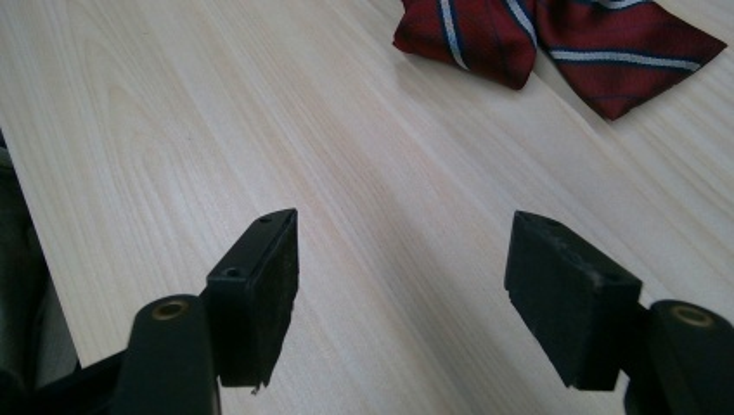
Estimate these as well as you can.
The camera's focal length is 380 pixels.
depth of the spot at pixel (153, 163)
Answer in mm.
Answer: 197 millimetres.
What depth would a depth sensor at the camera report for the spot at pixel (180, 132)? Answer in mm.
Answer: 199 millimetres.
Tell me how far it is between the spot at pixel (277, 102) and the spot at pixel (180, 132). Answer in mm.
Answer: 55 millimetres.
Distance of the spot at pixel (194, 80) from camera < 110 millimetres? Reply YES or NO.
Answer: NO.
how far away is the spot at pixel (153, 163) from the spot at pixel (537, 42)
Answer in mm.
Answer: 204 millimetres.
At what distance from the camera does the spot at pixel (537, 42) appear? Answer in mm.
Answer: 181 millimetres.
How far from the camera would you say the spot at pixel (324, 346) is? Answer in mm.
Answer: 160 millimetres.
